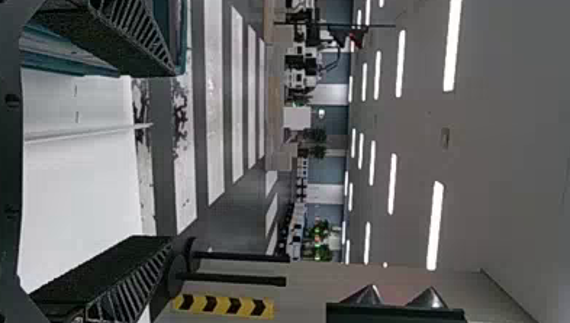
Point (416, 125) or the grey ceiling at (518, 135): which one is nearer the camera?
The grey ceiling at (518, 135).
